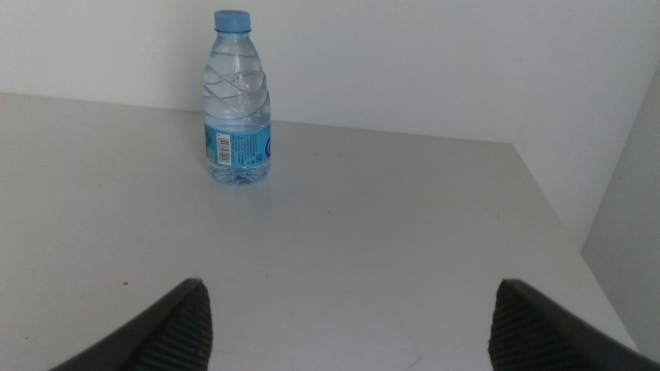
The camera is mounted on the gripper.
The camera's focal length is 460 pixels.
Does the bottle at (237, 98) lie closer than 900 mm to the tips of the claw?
Yes
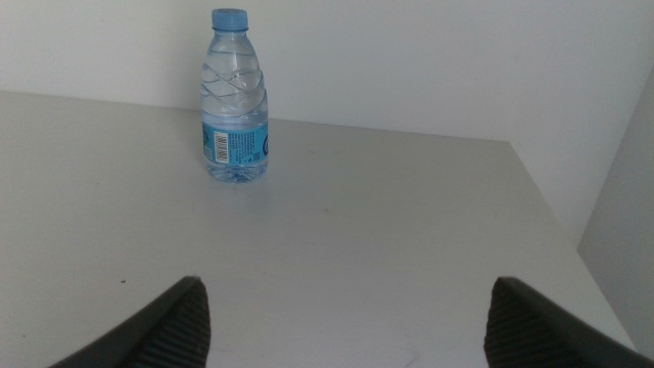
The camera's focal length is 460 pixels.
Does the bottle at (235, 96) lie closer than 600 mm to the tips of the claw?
Yes
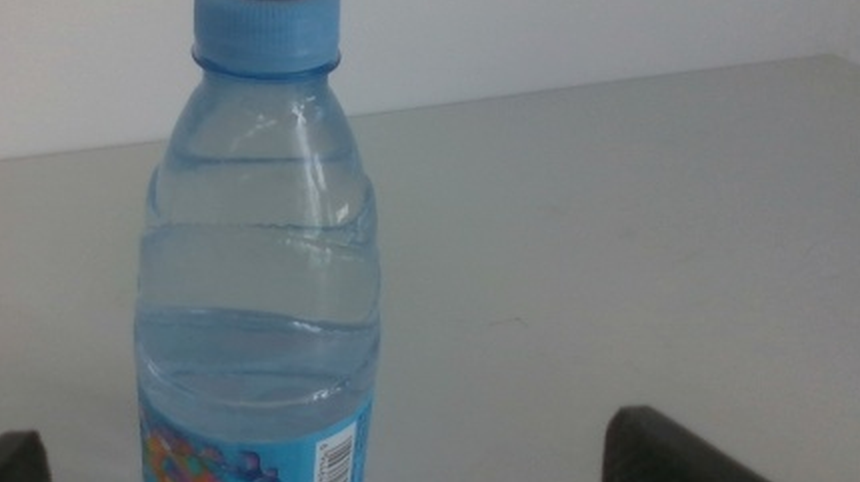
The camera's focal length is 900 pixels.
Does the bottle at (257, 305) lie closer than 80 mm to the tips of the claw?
No
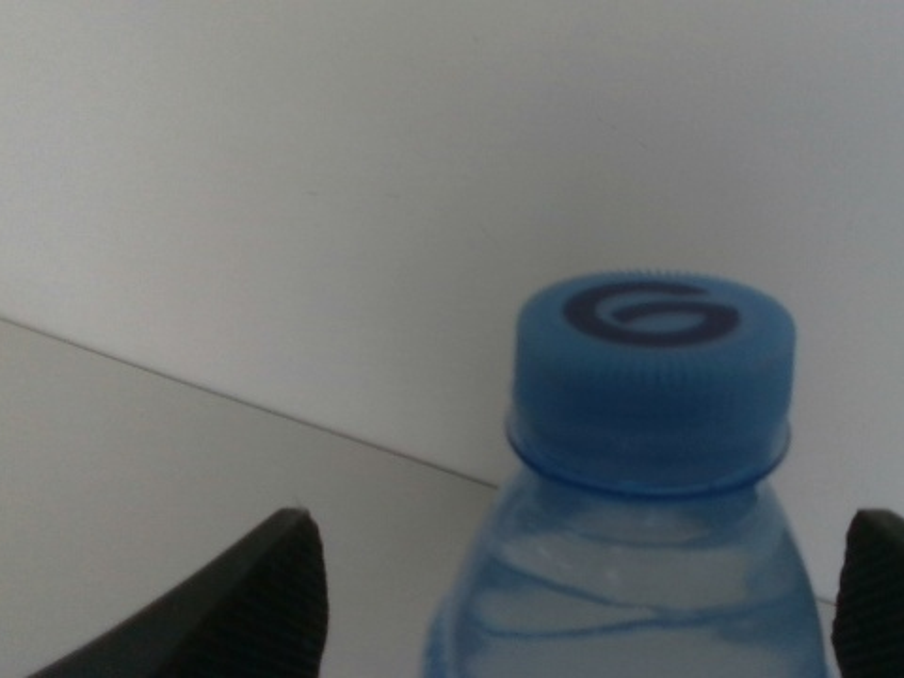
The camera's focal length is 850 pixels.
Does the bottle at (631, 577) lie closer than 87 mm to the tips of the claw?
No
